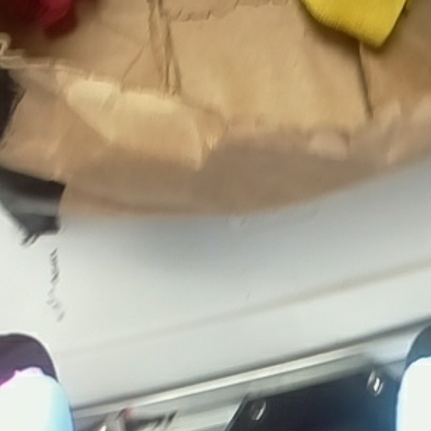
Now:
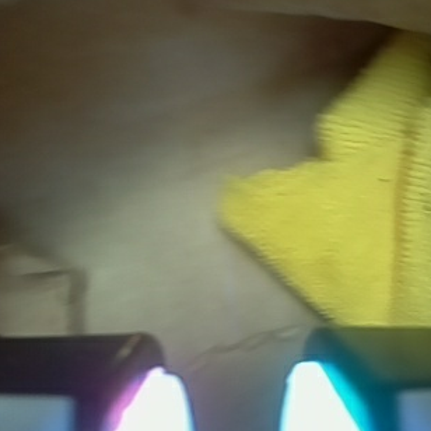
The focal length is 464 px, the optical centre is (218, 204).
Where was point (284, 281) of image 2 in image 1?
out of view
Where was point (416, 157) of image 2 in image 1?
out of view
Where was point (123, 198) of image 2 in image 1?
out of view
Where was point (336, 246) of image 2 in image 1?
out of view
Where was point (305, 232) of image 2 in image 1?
out of view
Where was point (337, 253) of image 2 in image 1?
out of view
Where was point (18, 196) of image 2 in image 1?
out of view
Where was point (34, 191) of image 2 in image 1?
out of view
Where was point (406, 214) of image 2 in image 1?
out of view
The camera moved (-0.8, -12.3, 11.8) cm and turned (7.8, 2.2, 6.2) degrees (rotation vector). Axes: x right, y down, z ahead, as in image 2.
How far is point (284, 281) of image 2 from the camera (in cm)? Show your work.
Match in image 1: out of view, so can't triangulate
Estimated depth ≈ 15.2 cm
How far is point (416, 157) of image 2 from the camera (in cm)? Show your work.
Match in image 1: out of view, so can't triangulate
Estimated depth ≈ 11.8 cm
